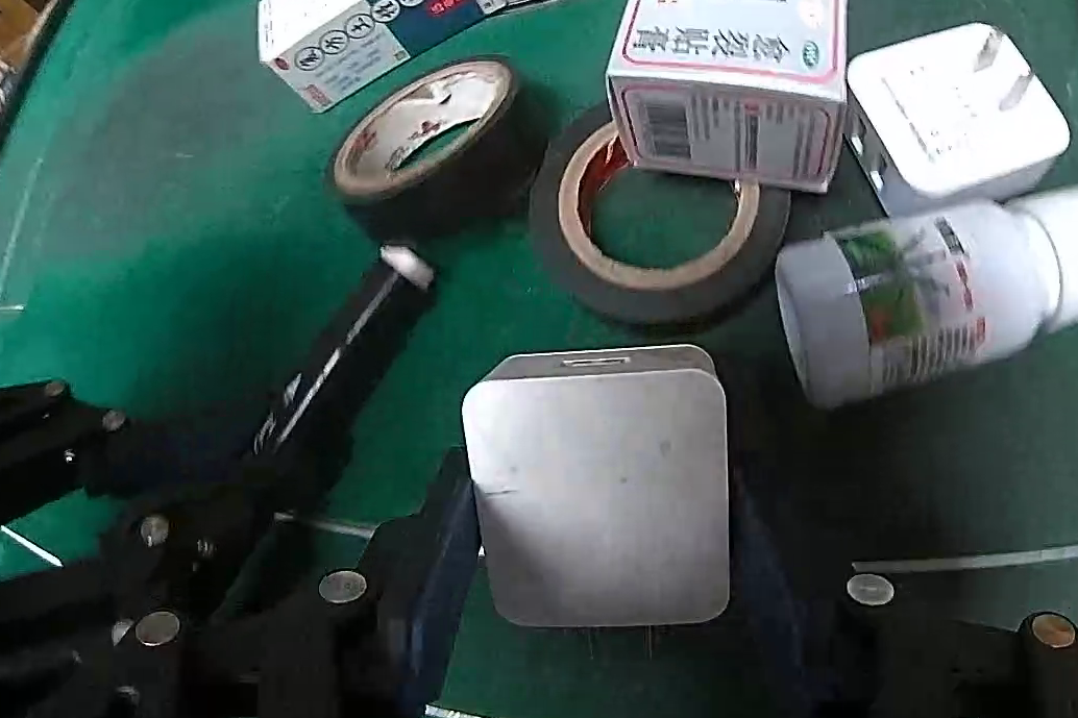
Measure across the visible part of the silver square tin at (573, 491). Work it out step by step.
True size ~ 4.3 cm
Edges: (475, 497), (728, 482)
Size in pixels = sqrt((728 - 475)**2 + (497 - 482)**2) = 253 px
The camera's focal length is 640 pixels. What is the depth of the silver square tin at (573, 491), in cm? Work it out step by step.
Depth = focal length * true size / size in pixels = 640 * 4.3 / 253 = 10.9 cm
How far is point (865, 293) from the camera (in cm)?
10.9
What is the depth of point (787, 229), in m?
0.15
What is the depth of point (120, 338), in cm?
19.7
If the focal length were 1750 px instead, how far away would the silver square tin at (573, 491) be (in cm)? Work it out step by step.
Depth = focal length * true size / size in pixels = 1750 * 4.3 / 253 = 29.7 cm
